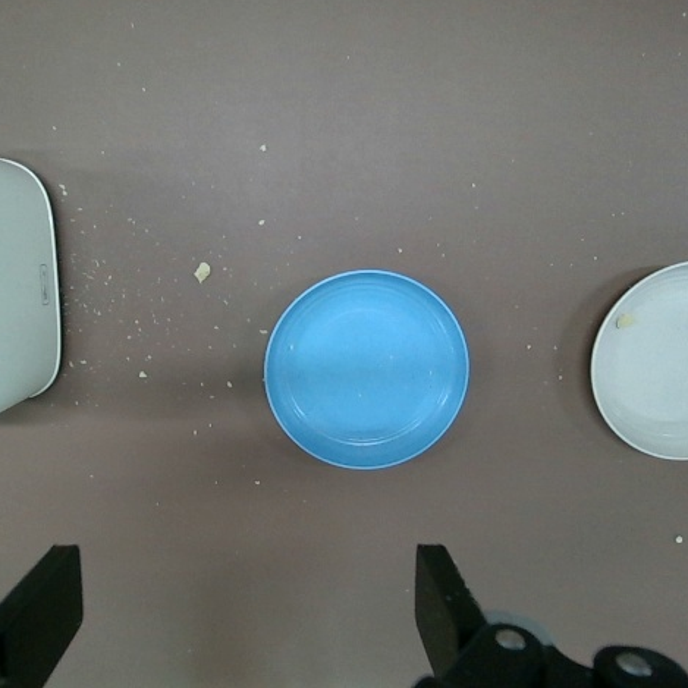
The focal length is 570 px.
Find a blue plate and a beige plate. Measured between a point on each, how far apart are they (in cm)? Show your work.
Blue plate: at (367, 367), depth ≈ 57.1 cm
Beige plate: at (679, 360), depth ≈ 55.5 cm
Offset in the image plane ≈ 30.6 cm
Depth offset = 57.1 - 55.5 = 1.6 cm
Straight-line distance = √(offset in the image plane² + depth offset²) = √(30.6² + 1.6²) = 30.6 cm
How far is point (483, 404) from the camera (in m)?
0.581
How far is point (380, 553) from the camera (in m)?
0.611
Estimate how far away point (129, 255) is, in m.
0.560
